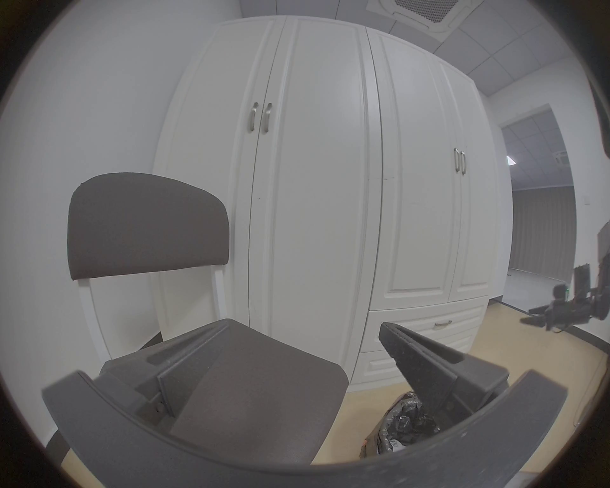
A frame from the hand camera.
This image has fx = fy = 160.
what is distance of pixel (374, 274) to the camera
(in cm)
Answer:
Approx. 50.7cm
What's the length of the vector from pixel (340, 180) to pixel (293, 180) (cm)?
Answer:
Approx. 14.0cm
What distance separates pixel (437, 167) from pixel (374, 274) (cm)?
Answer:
Approx. 47.5cm
